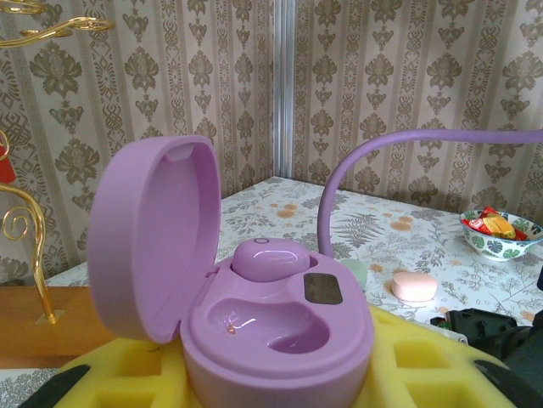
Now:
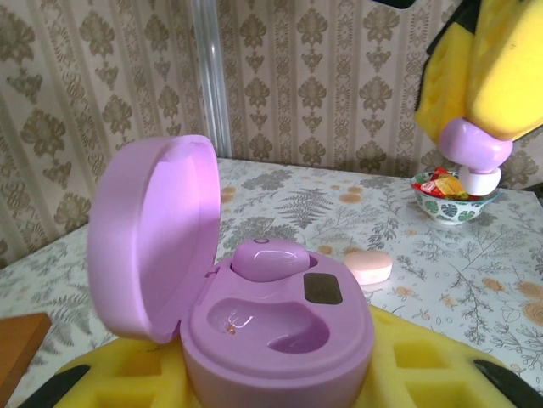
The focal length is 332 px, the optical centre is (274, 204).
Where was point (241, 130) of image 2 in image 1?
[303, 154]
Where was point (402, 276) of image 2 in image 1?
[445, 299]
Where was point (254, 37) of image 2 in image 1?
[325, 75]
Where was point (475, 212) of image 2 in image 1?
[520, 252]
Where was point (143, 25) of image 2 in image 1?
[235, 61]
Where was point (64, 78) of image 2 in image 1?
[172, 103]
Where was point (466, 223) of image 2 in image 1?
[510, 260]
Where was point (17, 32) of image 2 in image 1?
[148, 68]
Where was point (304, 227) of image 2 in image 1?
[357, 246]
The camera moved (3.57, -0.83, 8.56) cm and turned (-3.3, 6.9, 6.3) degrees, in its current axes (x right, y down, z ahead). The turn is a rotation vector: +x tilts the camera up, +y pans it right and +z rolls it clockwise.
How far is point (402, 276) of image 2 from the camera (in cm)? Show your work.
In image 1: (445, 299)
Lens distortion: small
Without the rotation = (445, 299) rotated by (3.3, -6.9, -6.3) degrees = (403, 258)
Shift in y = 258 - 276 = -18 px
Pixels from centre = 258 - 204 = 54 px
Depth = (focal length × move down - pixels from centre × move ahead) / shift = (332 × (-0.83) - 54 × 8.56) / (-18) = (-275.56 - 462.24) / (-18) = -737.8 / (-18) = 41.0 cm
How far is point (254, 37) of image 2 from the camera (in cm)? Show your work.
In image 1: (325, 75)
Lens distortion: small
Without the rotation = (325, 75) rotated by (3.3, -6.9, -6.3) degrees = (270, 51)
Shift in x = 270 - 254 = 16 px
Pixels from centre = 270 - 274 = -4 px
Depth = (focal length × move right - pixels from centre × move ahead) / shift = (332 × 3.57 - (-4) × 8.56) / 16 = (1185.24 - (-34.24)) / 16 = 1219.48 / 16 = 76.2 cm
